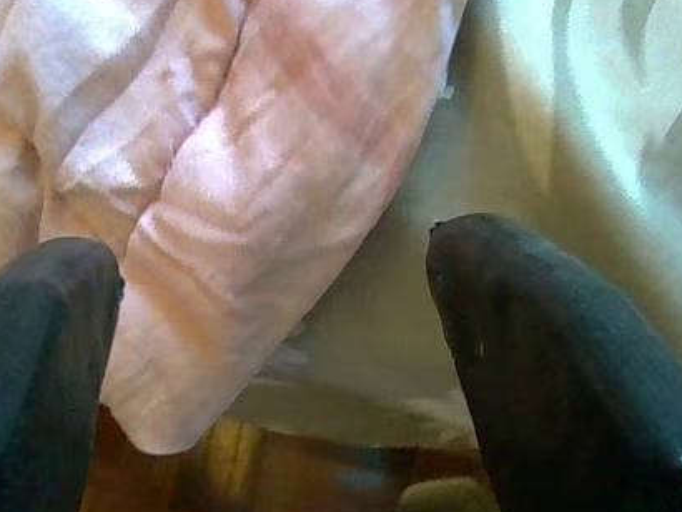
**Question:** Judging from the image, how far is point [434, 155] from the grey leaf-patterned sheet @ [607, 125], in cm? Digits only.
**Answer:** 3

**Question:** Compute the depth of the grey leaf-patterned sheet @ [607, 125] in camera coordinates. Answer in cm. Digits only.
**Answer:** 14

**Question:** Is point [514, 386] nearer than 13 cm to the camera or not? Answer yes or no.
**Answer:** yes

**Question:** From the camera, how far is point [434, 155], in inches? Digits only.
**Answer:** 6

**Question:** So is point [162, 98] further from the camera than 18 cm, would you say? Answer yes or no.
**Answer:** no

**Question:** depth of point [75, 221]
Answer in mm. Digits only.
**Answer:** 146

